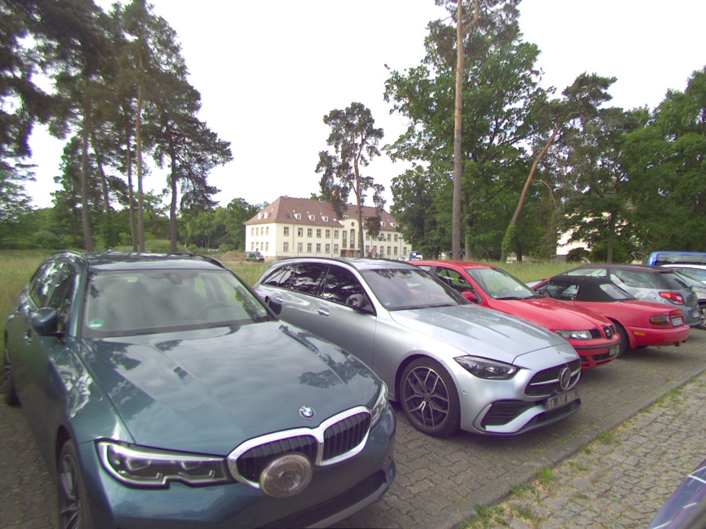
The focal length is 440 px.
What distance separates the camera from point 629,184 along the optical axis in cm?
5492

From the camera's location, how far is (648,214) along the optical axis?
5224 centimetres

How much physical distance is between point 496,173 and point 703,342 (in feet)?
138

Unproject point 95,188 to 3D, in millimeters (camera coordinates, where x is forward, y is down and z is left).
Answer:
(48851, -8169, 28897)

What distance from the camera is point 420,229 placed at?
254 feet

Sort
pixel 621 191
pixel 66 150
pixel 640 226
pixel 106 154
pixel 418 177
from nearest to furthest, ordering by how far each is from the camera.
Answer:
1. pixel 66 150
2. pixel 106 154
3. pixel 621 191
4. pixel 640 226
5. pixel 418 177

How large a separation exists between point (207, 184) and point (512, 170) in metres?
33.1

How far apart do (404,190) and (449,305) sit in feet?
235

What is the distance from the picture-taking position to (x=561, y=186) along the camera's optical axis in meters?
46.2

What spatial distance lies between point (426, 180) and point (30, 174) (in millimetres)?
57595

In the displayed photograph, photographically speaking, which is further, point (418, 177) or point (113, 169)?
point (418, 177)

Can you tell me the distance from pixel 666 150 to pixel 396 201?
1558 inches

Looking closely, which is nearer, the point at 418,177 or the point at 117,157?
the point at 117,157

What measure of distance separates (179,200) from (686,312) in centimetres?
4638

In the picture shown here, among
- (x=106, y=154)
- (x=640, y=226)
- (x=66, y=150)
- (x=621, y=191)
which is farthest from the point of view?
(x=640, y=226)

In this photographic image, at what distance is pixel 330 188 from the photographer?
59710 millimetres

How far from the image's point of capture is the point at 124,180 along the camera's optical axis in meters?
47.8

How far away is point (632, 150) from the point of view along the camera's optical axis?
178ft

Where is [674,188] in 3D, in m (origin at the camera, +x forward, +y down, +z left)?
(60.97, -10.24, -44.58)

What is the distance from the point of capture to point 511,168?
47503 millimetres

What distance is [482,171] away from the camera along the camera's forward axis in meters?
44.7

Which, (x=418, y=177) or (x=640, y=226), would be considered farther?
(x=418, y=177)

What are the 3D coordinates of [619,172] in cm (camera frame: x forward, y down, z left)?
(5240, -1060, -3181)
